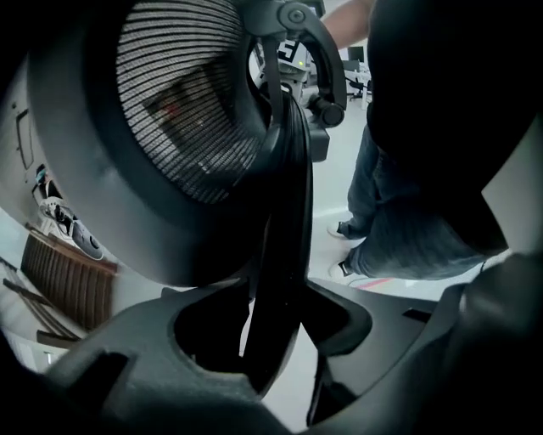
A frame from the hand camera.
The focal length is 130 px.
Q1. What distance separates the spot at (318, 246) from the camera?
A1. around 101.2 centimeters

Q2. how far between the spot at (318, 246) and the spot at (347, 228)
A2. around 27.6 centimeters

Q3. Give me the range from the camera to the spot at (347, 228).
A3. around 86.9 centimeters

